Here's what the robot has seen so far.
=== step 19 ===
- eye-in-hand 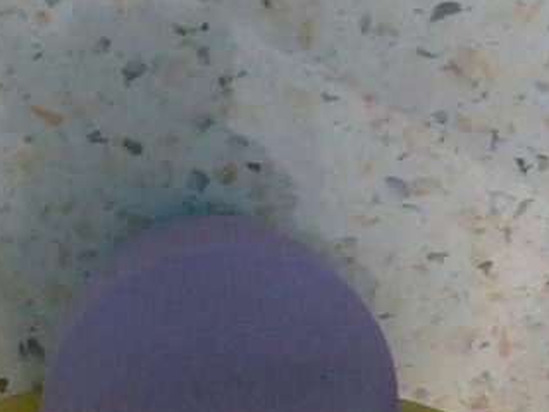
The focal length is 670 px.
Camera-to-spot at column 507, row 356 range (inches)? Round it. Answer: 4 in
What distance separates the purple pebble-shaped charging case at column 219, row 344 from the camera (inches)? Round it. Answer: 3 in
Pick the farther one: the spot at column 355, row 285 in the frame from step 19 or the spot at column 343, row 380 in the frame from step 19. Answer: The spot at column 355, row 285 in the frame from step 19
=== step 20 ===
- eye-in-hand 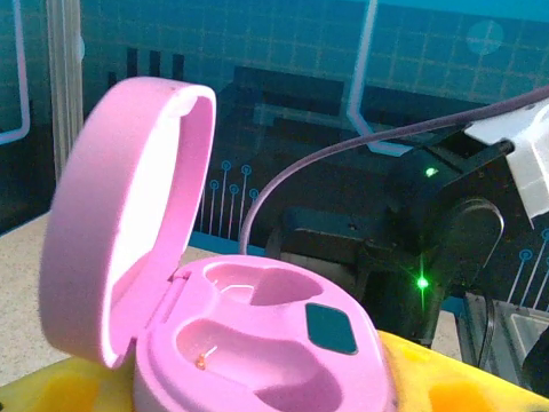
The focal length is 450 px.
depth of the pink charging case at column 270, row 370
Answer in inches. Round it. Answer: 3 in
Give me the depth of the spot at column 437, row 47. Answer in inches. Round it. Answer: 24 in
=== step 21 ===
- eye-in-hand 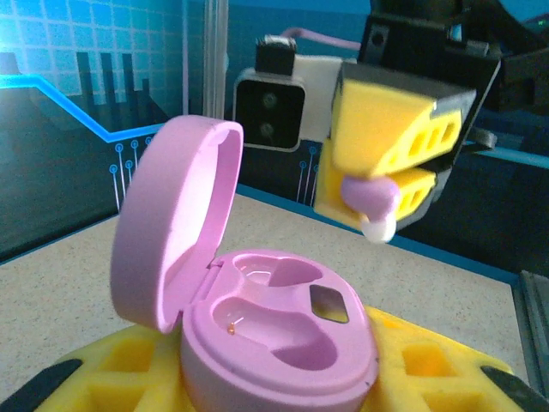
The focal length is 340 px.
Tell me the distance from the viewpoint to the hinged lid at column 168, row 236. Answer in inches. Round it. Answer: 2 in
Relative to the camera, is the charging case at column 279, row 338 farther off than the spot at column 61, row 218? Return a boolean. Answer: False
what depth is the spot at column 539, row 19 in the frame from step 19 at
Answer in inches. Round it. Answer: 4 in
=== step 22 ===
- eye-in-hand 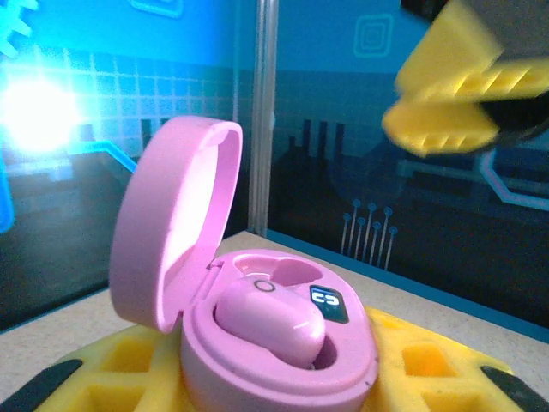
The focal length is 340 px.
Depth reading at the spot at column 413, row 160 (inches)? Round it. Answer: 26 in
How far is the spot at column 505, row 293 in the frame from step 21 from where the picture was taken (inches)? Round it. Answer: 22 in
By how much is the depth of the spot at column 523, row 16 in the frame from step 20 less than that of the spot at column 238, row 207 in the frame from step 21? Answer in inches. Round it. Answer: 7 in
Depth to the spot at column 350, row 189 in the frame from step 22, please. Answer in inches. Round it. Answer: 30 in
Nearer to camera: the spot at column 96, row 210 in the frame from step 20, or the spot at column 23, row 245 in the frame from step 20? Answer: The spot at column 96, row 210 in the frame from step 20
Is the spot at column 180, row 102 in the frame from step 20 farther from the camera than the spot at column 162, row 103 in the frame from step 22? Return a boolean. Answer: False
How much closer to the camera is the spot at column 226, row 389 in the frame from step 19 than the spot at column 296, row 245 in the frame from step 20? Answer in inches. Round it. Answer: 8 in
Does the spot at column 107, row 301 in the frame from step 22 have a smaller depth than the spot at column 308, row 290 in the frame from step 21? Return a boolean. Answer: False
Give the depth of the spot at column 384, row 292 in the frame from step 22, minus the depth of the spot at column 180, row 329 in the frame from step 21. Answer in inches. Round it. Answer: 23 in
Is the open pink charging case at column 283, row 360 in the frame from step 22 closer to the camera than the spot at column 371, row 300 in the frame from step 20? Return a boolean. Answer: True
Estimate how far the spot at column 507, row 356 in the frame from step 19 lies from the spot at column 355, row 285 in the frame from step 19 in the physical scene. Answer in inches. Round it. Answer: 1 in
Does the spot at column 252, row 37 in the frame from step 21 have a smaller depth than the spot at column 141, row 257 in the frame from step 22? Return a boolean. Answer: False
